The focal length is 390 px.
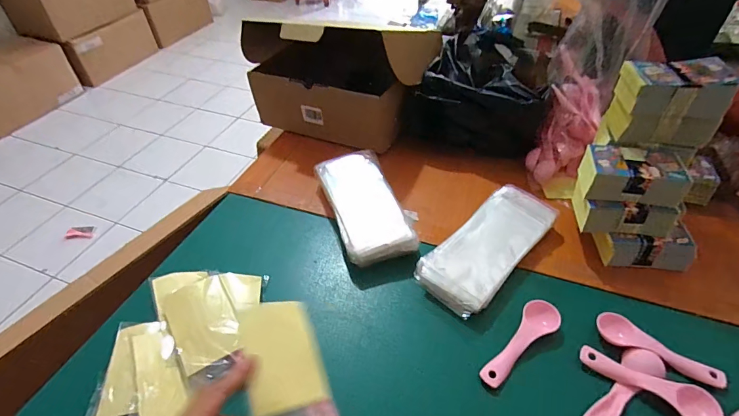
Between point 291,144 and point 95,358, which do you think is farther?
point 291,144

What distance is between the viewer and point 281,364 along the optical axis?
0.33 m

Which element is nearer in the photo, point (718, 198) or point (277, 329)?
point (277, 329)

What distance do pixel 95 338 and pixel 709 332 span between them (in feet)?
2.11

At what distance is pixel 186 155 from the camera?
2.02m

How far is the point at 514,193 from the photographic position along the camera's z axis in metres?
0.52

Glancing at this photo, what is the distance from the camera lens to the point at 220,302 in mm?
411

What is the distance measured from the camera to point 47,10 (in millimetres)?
2047

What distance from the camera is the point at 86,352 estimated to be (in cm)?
39.0

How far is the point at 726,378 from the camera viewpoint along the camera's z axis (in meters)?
0.36

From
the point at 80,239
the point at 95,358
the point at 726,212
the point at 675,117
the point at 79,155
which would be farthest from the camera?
the point at 79,155

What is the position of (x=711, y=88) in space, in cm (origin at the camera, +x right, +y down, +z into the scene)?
(35.4, -12.3, 39.9)

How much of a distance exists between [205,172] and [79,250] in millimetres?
660

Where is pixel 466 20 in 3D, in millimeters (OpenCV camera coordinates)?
(188, -366, 750)

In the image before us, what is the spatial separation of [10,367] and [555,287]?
0.77 meters

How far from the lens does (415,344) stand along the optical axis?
1.341 ft

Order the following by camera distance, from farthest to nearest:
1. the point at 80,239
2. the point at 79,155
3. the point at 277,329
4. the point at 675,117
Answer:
the point at 79,155
the point at 80,239
the point at 675,117
the point at 277,329

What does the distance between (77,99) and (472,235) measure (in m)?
2.73

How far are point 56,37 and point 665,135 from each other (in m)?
2.85

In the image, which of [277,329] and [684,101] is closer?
[277,329]

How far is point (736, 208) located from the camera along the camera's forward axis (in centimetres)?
51.9

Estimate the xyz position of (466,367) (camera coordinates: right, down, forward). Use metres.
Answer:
(0.098, 0.161, 0.389)

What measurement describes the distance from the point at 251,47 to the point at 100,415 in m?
0.54
